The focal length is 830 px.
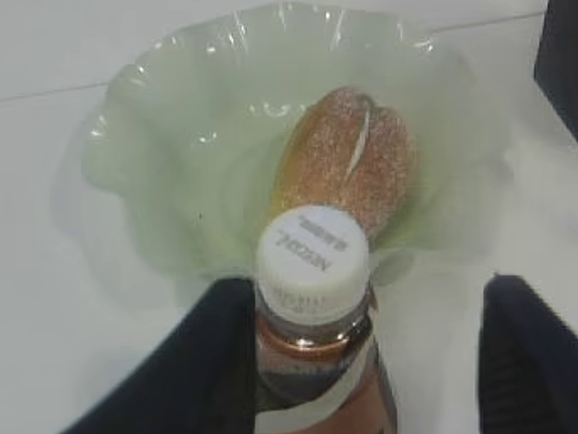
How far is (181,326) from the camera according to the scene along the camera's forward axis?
0.105 metres

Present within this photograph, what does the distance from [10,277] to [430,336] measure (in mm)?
215

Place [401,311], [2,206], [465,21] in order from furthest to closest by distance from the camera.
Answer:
[465,21] > [2,206] > [401,311]

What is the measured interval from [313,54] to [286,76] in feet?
0.071

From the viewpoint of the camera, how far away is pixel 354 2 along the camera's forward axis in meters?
0.599

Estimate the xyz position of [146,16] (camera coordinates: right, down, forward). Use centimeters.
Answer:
(-10.3, -14.5, 59.8)

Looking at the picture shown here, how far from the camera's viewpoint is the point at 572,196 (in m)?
0.463

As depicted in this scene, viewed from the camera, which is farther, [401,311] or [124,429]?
[401,311]

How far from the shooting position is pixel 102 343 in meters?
0.418

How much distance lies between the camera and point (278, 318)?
0.795ft

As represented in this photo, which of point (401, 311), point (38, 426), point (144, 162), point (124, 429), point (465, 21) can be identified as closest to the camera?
point (124, 429)

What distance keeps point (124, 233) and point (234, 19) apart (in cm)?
14.5

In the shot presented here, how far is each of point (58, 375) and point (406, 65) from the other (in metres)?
0.253

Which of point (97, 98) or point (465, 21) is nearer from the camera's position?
point (97, 98)

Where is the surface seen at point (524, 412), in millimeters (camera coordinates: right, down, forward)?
(27, 22, 97)

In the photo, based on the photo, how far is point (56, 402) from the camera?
1.308 ft

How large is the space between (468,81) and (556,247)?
10.2cm

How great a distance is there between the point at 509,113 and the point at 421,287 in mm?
149

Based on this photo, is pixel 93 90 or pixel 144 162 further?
pixel 93 90

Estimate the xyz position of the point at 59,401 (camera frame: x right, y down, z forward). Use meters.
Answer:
(-0.102, 0.082, 0.399)

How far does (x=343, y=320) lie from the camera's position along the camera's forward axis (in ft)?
0.793

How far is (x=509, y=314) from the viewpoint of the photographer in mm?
104

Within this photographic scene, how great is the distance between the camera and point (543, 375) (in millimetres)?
90
